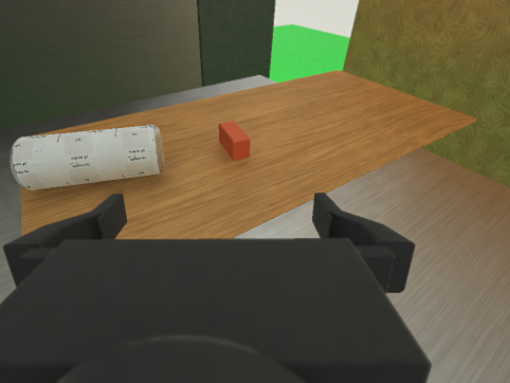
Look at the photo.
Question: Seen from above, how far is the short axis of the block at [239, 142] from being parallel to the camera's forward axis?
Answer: 64 deg

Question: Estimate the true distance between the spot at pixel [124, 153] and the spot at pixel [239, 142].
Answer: 124mm

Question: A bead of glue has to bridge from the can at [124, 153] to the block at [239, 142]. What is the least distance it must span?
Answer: 74mm

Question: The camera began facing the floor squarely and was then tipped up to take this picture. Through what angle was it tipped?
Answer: 49 deg

